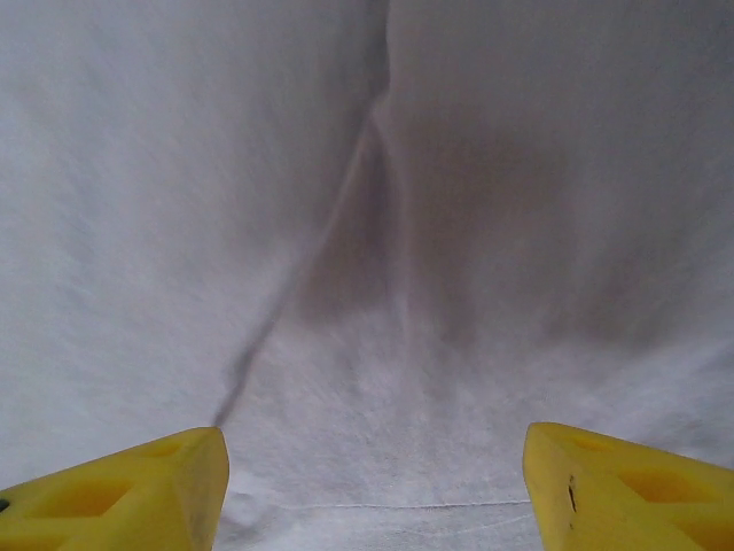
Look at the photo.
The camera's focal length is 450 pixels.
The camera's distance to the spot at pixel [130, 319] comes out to 16.4 centimeters.
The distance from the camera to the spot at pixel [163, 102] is 14.9 centimeters.
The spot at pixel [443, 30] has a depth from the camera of 12.5 centimeters.
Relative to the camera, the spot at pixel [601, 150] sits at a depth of 12.0 centimeters.
